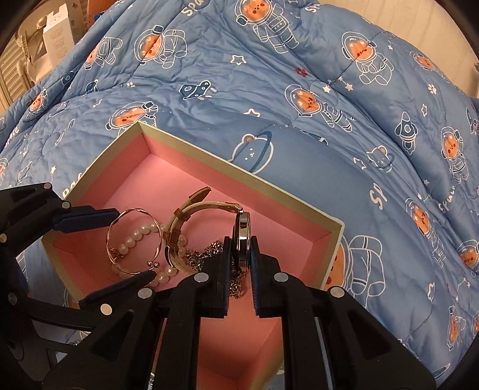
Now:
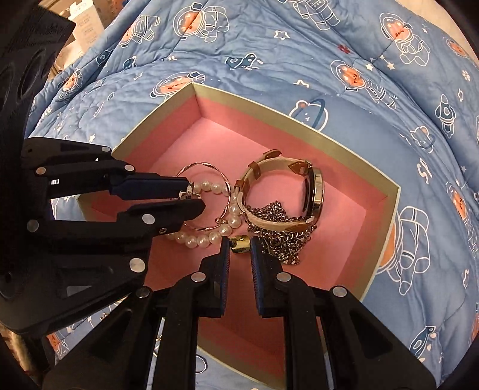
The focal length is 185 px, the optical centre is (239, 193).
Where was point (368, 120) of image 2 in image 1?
[317, 150]
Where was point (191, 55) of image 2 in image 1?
[148, 81]
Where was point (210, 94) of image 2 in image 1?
[155, 134]
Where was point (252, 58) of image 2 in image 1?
[206, 85]
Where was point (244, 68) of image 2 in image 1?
[196, 98]
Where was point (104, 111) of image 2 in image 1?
[65, 141]
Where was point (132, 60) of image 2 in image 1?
[94, 83]
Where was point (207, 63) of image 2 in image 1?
[162, 91]
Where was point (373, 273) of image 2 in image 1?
hidden
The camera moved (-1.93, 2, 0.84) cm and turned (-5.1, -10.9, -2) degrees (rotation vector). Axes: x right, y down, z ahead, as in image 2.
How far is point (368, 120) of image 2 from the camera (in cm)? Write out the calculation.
Match in image 1: (317, 150)
Lens distortion: too large to triangulate
Depth: about 14.4 cm
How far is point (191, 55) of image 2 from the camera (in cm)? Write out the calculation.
Match in image 1: (148, 81)
Lens distortion: too large to triangulate
Depth: about 25.3 cm
